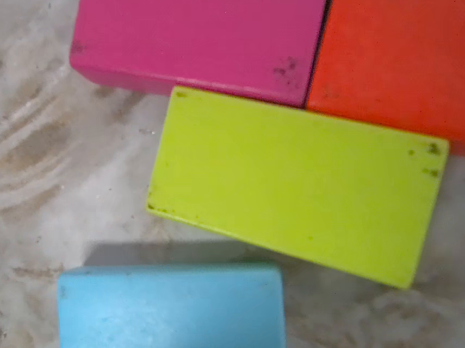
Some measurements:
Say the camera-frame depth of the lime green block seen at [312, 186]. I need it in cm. 7.9 centimeters
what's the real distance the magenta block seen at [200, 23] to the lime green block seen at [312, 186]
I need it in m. 0.044 meters
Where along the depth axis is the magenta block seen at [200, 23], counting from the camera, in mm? 86 millimeters
